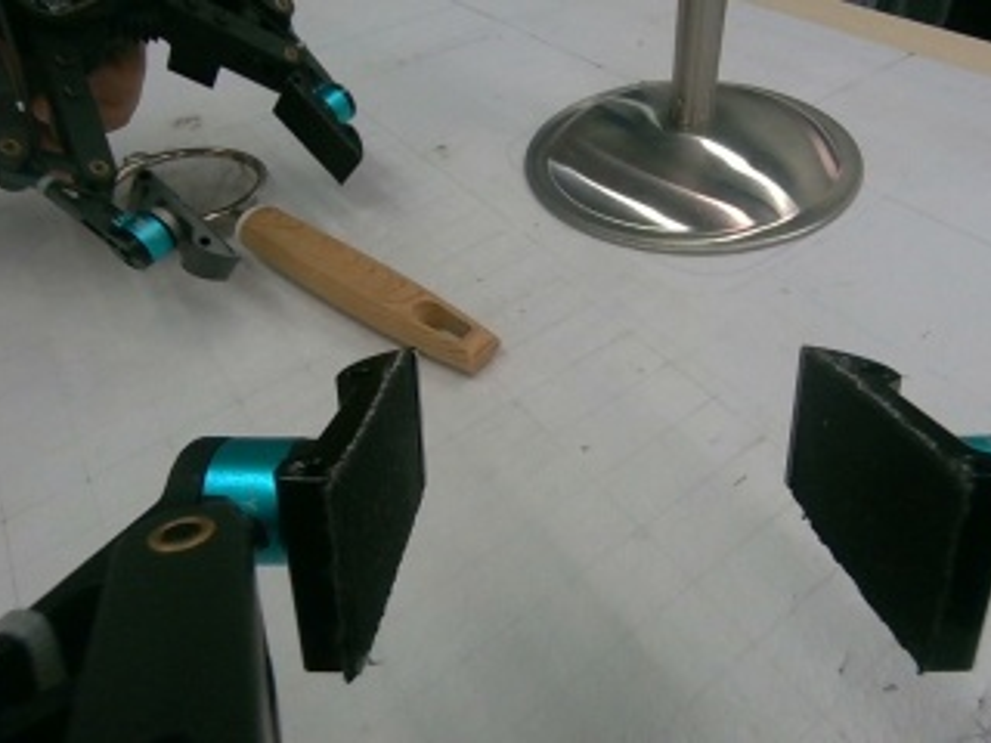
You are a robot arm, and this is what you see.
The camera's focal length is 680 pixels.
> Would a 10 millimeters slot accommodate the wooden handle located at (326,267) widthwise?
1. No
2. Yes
1. No
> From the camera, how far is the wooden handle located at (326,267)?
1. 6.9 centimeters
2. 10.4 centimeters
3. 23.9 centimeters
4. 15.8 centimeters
3. 23.9 centimeters
